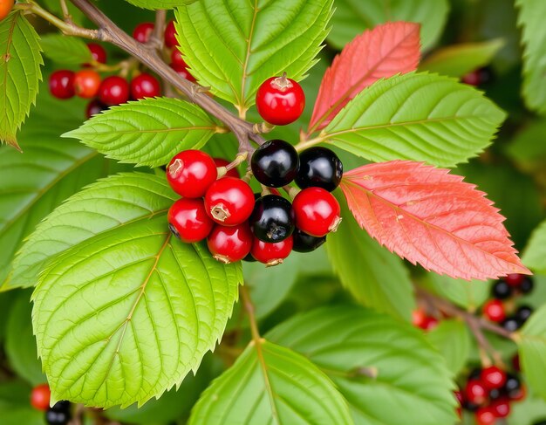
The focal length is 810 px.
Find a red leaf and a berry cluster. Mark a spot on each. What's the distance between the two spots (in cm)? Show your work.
Red leaf: at (432, 218), depth: about 15.3 cm
Berry cluster: at (252, 211), depth: about 14.7 cm
Gap across the image: about 3.4 cm
Depth gap = 15.3 - 14.7 = 0.6 cm
Distance = sqrt(gap across the image^2 + depth gap^2) = sqrt(3.4^2 + 0.6^2) = 3.5 cm
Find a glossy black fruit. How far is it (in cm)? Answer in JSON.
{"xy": [275, 163], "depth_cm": 14.4}
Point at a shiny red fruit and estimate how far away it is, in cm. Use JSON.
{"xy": [191, 173], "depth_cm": 14.4}
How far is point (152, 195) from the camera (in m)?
0.160
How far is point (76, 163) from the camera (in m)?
0.201
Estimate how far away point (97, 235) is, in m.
0.155
